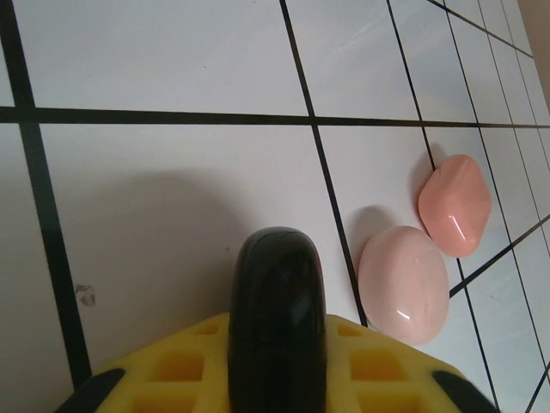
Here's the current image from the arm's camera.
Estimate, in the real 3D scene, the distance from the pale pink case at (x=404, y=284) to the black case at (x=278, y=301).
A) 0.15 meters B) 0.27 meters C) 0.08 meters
C)
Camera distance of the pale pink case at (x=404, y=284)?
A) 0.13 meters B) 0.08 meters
A)
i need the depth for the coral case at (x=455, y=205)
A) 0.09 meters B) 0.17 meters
B)
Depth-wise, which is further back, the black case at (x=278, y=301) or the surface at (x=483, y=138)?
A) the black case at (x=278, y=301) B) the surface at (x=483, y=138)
B)
